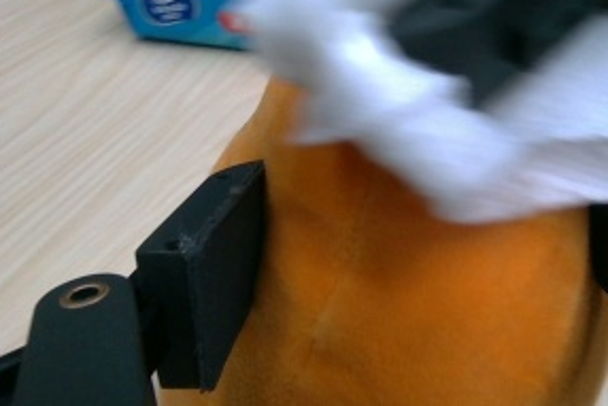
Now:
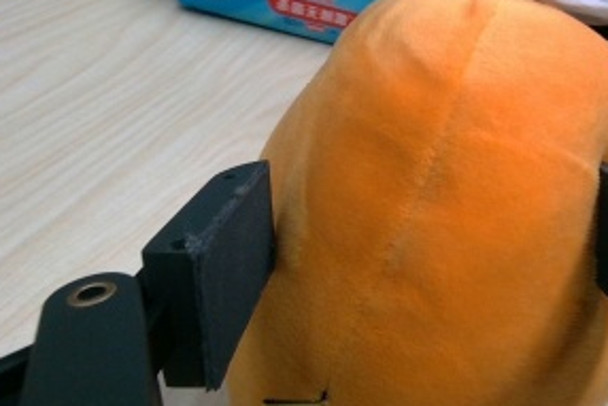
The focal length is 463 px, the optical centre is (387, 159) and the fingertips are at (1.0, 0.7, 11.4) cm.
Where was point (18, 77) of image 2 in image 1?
out of view
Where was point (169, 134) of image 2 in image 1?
[122, 178]
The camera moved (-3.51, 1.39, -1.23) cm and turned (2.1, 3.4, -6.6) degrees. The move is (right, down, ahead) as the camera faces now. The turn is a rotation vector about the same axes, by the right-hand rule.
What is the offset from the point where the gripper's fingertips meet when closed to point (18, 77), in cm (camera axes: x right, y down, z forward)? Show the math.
In image 1: out of view, so can't triangulate
Depth by eye ≈ 23.7 cm
Right of the camera ≈ -19.1 cm
Down from the camera ≈ -4.3 cm
Offset = (right, down, depth) − fingertips = (-19.1, -4.3, 23.7) − (1.0, 0.7, 11.4) = (-20.1, -5.0, 12.3) cm
Is that point where the fingertips would close? no
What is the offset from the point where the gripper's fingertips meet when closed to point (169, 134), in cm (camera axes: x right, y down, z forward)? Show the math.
In image 1: (122, 178)
Lens distortion: small
With the camera's turn undone = (122, 178) rotated by (-2.1, -3.4, 6.6) degrees = (83, 163)
Disparity in x = 83 − 169 = -86 px
Pixels from centre = 83 − 387 = -304 px
Depth = (focal length × move right − pixels from centre × move ahead) / disparity = (463 × (-3.51) − (-304) × (-1.23)) / (-86) = (-1625.13 − 373.92) / (-86) = -1999.05 / (-86) = 23.2 cm
Right of the camera = (x − centre x) × depth / focal length = (169 − 387) × 23.2 / 463 = -10.9 cm
Down from the camera = (y − centre y) × depth / focal length = (134 − 159) × 23.2 / 463 = -1.3 cm
Offset = (right, down, depth) − fingertips = (-10.9, -1.3, 23.2) − (1.0, 0.7, 11.4) = (-11.9, -2.0, 11.8) cm
Is that point where the fingertips would close? no
